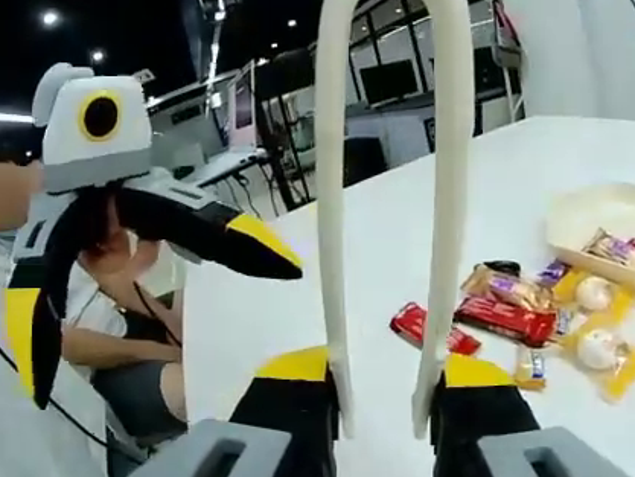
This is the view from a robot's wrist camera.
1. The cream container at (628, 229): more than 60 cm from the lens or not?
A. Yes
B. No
B
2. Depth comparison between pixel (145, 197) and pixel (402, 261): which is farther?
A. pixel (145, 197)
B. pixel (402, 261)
B
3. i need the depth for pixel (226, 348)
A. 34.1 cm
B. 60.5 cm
A
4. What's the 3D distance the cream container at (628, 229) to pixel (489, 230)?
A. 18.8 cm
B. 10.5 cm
A
